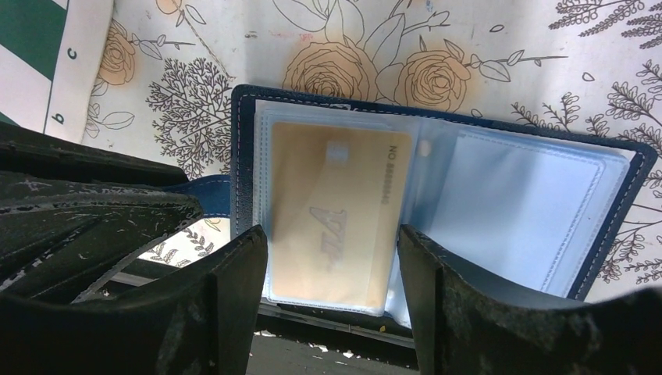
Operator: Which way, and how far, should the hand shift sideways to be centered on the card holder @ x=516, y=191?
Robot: 7.0 cm right, roughly.
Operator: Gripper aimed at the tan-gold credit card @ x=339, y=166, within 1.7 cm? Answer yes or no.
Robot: no
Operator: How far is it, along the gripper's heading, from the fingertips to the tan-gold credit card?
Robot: Still 1.1 cm.
